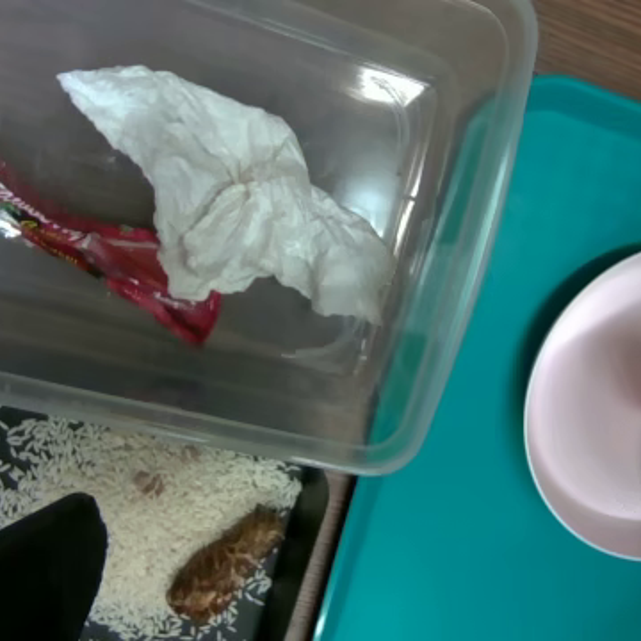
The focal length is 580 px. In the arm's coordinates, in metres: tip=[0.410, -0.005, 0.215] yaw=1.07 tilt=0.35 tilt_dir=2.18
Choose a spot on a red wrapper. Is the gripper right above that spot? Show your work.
Red wrapper: pixel (114, 250)
Spot straight below the gripper: (315, 328)
Offset right in the picture ≈ -0.090 m
Offset up in the picture ≈ 0.042 m
Picture right, in the arm's axes = (cos(yaw), sin(yaw)) = (cos(1.07), sin(1.07)) = (0.480, 0.877)
Picture up, in the arm's axes = (-sin(yaw), cos(yaw)) = (-0.877, 0.480)
Move = offset right × picture right + offset up × picture up = -0.090 × (0.480, 0.877) + 0.042 × (-0.877, 0.480) = (-0.080, -0.059) m
Target = tip + move = (0.410, -0.005) + (-0.080, -0.059) = (0.330, -0.064) m
Length of the move = √((-0.080)² + (-0.059)²) = 0.099 m
Lined up (within 0.02 m)? 0.099 ≥ 0.02, so no
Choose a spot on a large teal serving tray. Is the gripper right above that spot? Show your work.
Large teal serving tray: pixel (462, 567)
Spot straight below the gripper: (315, 328)
Offset right in the picture ≈ 0.086 m
Offset up in the picture ≈ -0.147 m
Picture right, in the arm's axes = (cos(yaw), sin(yaw)) = (cos(1.07), sin(1.07)) = (0.480, 0.877)
Picture up, in the arm's axes = (-sin(yaw), cos(yaw)) = (-0.877, 0.480)
Move = offset right × picture right + offset up × picture up = 0.086 × (0.480, 0.877) + (-0.147) × (-0.877, 0.480) = (0.170, 0.005) m
Target = tip + move = (0.410, -0.005) + (0.170, 0.005) = (0.580, 0.000) m
Length of the move = √(0.170² + 0.005²) = 0.170 m
Lined up (within 0.02 m)? 0.170 ≥ 0.02, so no
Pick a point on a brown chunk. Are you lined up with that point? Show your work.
Brown chunk: pixel (221, 567)
Spot straight below the gripper: (315, 328)
Offset right in the picture ≈ -0.051 m
Offset up in the picture ≈ -0.123 m
Picture right, in the arm's axes = (cos(yaw), sin(yaw)) = (cos(1.07), sin(1.07)) = (0.480, 0.877)
Picture up, in the arm's axes = (-sin(yaw), cos(yaw)) = (-0.877, 0.480)
Move = offset right × picture right + offset up × picture up = -0.051 × (0.480, 0.877) + (-0.123) × (-0.877, 0.480) = (0.083, -0.104) m
Target = tip + move = (0.410, -0.005) + (0.083, -0.104) = (0.493, -0.109) m
Length of the move = √(0.083² + (-0.104)²) = 0.133 m
Lined up (within 0.02 m)? 0.133 ≥ 0.02, so no
